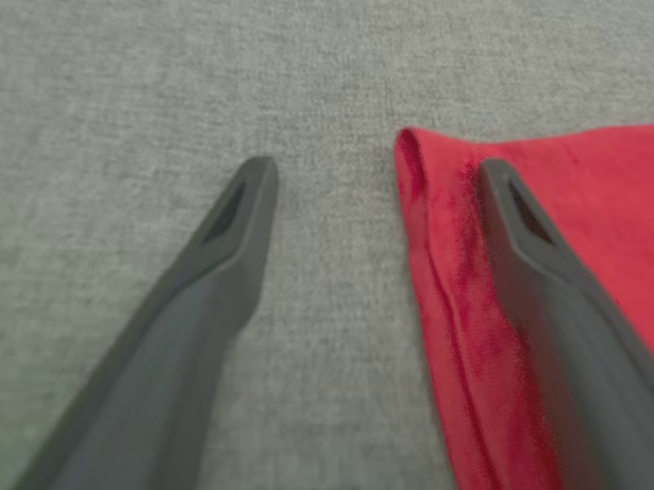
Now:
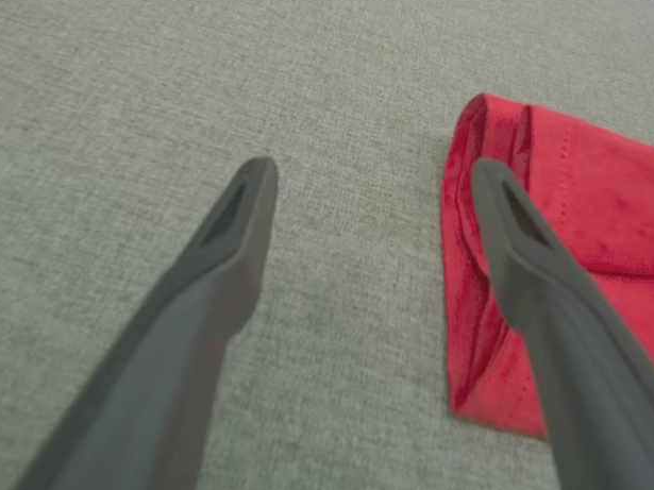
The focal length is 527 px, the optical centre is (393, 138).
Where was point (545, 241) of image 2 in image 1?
on the gripper
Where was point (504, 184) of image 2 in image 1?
on the gripper
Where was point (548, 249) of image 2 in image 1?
on the gripper
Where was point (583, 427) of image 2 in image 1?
on the gripper
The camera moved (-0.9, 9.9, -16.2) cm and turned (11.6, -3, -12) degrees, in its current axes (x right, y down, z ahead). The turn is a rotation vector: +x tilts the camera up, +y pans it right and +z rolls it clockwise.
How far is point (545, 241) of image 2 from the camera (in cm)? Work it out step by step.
Match in image 1: it moves with the camera, so can't triangulate
Depth by eye ≈ 8.3 cm
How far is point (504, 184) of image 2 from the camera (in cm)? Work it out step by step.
Match in image 1: it moves with the camera, so can't triangulate
Depth by eye ≈ 9.6 cm
